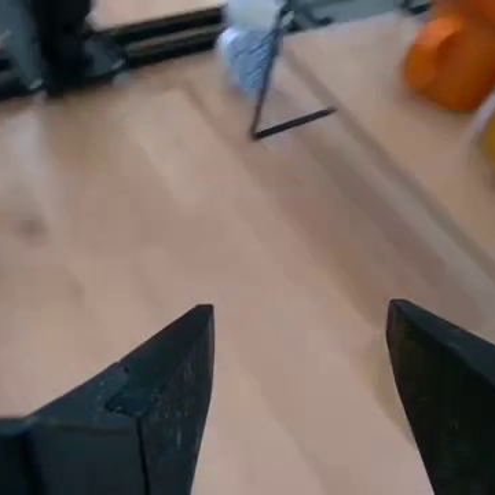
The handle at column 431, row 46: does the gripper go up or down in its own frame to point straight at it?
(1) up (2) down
1
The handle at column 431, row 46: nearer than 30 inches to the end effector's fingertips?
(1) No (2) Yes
2
